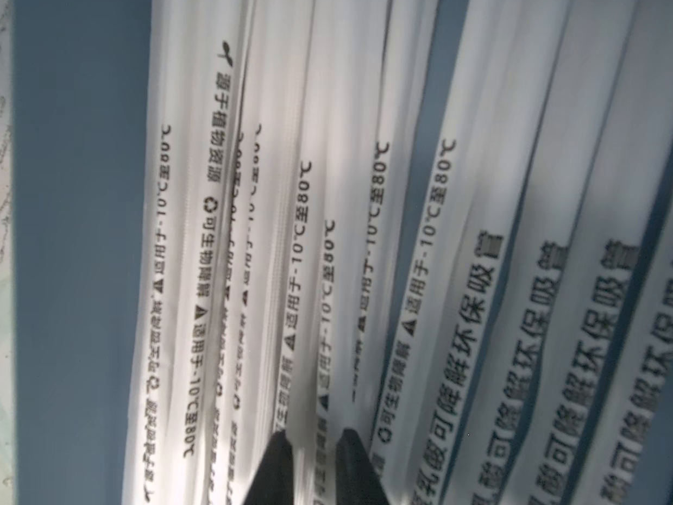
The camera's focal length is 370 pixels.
how far away is point 316,497 from the camera in this shot
Roughly is fine. Approx. 4 inches.
Taking 2 inches as the threshold, is point 335,162 beyond it from the camera? Answer yes or no. Yes.
What's the depth of point 196,27 in this frame? Roughly is fine. Approx. 4 inches.
What's the range from the camera to point 290,484? Roughly is fine. Approx. 3 inches.
is point 266,472 closer than 6 inches to the camera
Answer yes or no. Yes.
Camera distance of point 550,435? Roughly is fine. Approx. 4 inches.
